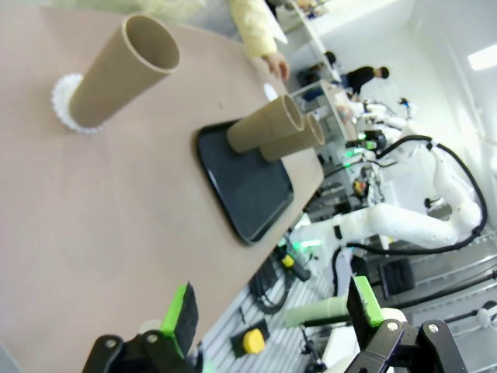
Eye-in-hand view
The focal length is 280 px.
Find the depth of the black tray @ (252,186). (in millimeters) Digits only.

660

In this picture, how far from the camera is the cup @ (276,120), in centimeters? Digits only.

55.4

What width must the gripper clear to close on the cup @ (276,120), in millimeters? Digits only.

71

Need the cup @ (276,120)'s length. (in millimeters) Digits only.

169

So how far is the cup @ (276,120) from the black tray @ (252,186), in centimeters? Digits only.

17.6

